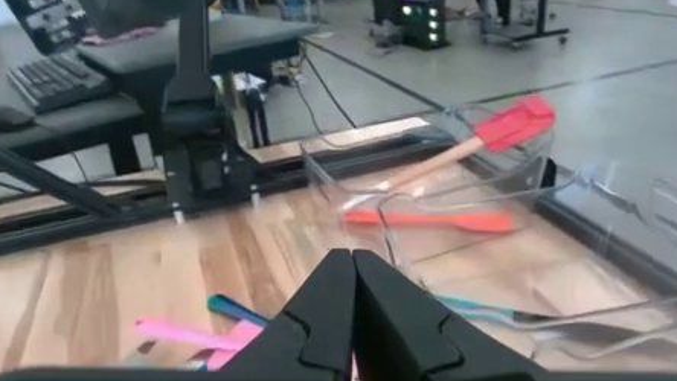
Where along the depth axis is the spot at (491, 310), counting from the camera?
About 18.7 in.

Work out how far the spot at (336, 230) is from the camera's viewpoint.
About 24.1 in.

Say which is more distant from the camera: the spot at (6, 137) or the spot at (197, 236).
The spot at (6, 137).

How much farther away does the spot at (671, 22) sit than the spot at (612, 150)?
About 96.1 in.

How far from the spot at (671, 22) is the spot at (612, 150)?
About 134.8 in.

